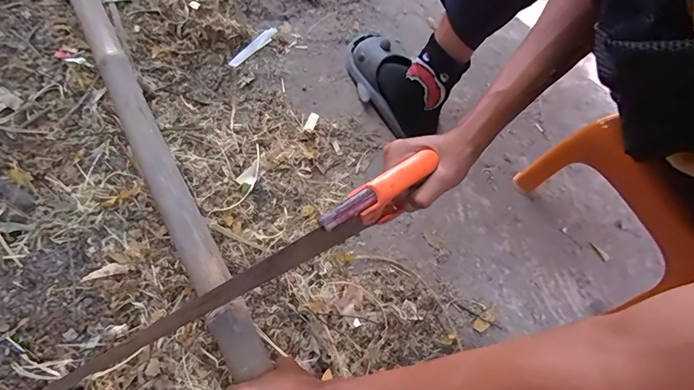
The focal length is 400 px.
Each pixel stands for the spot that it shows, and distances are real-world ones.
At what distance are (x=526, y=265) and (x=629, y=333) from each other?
53.2cm

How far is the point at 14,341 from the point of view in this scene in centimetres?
44.4

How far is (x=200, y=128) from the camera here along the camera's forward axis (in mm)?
726

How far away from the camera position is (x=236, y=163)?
0.711 metres

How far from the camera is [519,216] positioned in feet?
2.583

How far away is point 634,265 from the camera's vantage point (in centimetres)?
75.7

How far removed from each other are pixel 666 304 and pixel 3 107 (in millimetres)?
858

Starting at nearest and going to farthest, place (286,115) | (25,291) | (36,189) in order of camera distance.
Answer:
1. (25,291)
2. (36,189)
3. (286,115)

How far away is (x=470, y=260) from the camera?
2.397 feet

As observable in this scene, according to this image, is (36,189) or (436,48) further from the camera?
(436,48)

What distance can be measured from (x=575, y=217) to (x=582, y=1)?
0.465 metres

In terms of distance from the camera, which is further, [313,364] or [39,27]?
[39,27]

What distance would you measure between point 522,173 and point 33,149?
0.848 metres

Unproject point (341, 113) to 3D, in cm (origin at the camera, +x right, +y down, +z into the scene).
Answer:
(-1.6, -17.0, 85.6)

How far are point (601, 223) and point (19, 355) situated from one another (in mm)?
938

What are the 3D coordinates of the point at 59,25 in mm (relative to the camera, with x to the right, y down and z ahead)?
(-575, -338, 766)

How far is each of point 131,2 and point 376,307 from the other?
85.5 centimetres

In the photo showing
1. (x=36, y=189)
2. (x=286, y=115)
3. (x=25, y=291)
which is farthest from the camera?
(x=286, y=115)

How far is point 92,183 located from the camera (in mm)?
596

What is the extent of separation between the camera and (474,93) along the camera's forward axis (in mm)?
933

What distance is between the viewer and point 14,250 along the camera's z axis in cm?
49.2

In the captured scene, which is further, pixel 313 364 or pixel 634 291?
pixel 634 291

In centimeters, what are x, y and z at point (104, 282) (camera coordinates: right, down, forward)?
(-32.3, 11.5, 50.8)
